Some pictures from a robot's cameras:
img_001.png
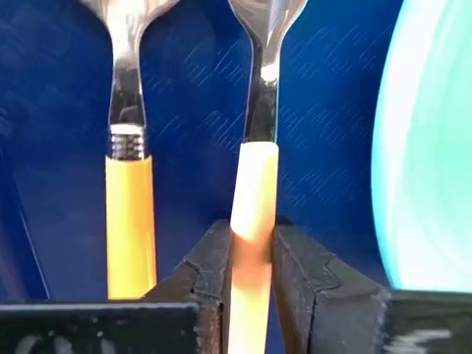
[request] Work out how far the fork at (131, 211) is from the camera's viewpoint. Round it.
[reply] Roughly 10 centimetres from the viewpoint.
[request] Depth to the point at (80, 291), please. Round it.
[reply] Around 11 centimetres.
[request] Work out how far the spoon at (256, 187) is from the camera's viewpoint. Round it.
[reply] Maybe 9 centimetres.
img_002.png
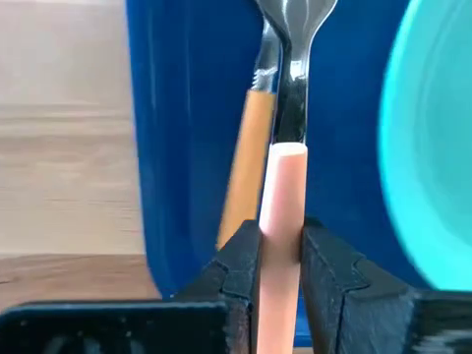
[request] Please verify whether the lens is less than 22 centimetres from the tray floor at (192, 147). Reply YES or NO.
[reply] YES
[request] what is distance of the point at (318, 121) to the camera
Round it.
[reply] 17 centimetres.
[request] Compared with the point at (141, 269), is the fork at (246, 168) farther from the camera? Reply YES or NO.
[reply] NO
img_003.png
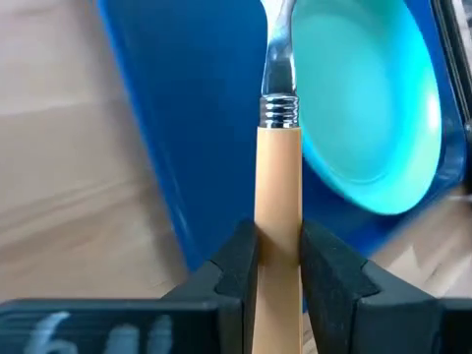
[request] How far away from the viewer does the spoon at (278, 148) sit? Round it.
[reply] About 9 centimetres.
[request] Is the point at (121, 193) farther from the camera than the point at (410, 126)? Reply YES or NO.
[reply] NO
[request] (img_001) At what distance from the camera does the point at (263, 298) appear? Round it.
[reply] It's about 11 centimetres away.
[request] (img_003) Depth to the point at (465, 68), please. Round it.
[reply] Roughly 49 centimetres.
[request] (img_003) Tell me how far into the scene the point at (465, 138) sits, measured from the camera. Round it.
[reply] It's about 44 centimetres away.
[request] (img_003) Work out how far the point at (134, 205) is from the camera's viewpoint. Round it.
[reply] Somewhere near 20 centimetres.
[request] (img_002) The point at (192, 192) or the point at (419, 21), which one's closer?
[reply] The point at (419, 21) is the nearer one.
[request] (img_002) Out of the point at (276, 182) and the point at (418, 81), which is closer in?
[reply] The point at (276, 182) is nearer the lens.
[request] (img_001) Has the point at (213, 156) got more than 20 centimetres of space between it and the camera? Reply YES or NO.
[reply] NO
